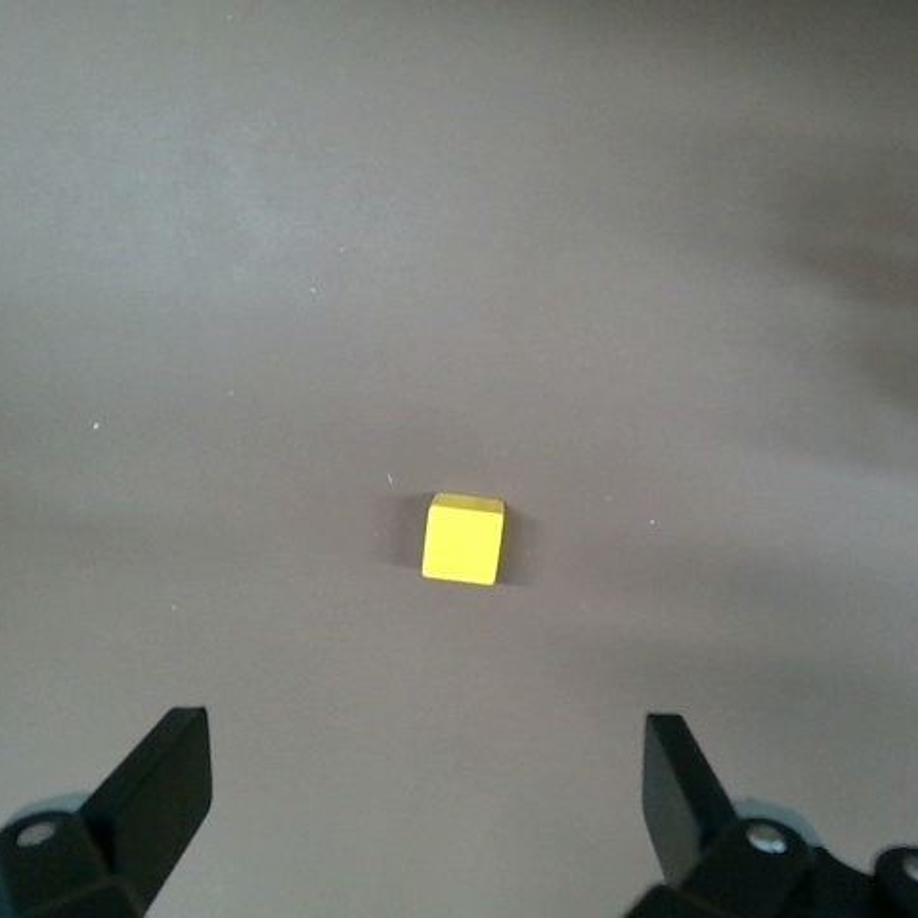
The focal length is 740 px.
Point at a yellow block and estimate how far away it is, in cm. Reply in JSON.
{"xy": [463, 540], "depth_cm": 49.7}
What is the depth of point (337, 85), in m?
0.500
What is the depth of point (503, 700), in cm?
55.9
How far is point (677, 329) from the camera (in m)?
0.513
